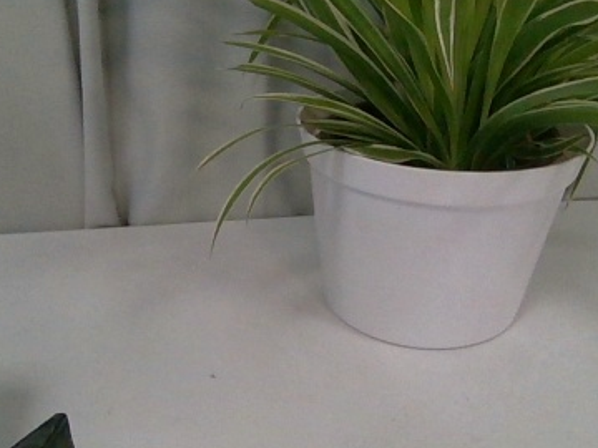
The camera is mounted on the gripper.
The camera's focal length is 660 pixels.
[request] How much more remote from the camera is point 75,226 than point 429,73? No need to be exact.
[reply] 8 in more distance.
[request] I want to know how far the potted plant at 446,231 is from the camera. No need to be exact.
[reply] 15 in or so.
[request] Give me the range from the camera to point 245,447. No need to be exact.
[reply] That's 14 in.
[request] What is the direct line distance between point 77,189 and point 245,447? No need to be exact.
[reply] My estimate is 12 in.
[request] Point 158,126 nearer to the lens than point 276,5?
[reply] No.
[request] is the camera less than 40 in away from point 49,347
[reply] Yes.
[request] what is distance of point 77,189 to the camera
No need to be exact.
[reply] Somewhere near 22 in.
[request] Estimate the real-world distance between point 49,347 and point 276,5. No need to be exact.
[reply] Around 10 in, point to point.
